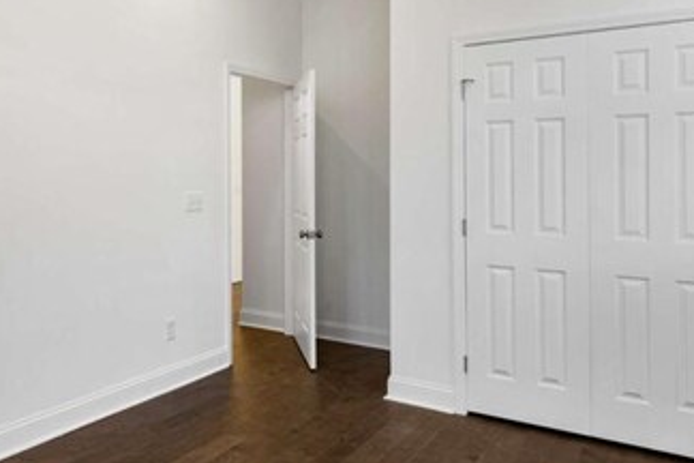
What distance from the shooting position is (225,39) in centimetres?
444

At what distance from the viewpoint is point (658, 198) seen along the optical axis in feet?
11.0

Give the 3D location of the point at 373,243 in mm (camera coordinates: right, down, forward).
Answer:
(186, 76, 5290)

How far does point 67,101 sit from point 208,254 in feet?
5.04

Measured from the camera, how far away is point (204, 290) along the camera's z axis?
14.4 feet

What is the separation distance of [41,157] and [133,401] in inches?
62.1

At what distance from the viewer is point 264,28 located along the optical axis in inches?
191

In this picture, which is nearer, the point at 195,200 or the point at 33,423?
the point at 33,423

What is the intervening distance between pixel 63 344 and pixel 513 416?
8.07 feet

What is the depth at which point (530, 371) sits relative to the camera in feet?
12.1

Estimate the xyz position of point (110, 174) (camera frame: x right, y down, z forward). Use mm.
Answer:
(-1384, -332, 3574)

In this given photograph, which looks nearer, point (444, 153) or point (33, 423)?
point (33, 423)

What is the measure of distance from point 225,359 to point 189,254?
33.4 inches

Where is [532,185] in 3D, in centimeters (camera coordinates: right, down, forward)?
(97, -26, 360)

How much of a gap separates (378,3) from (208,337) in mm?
2884

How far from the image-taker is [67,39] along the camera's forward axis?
323 centimetres

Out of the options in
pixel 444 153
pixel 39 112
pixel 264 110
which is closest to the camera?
pixel 39 112

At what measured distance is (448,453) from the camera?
337 cm

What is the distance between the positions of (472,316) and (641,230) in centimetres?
98

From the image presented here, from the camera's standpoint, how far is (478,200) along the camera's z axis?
375 cm

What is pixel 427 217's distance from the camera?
12.8ft

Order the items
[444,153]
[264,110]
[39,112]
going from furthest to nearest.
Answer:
[264,110] > [444,153] > [39,112]

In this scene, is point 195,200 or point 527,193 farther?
point 195,200
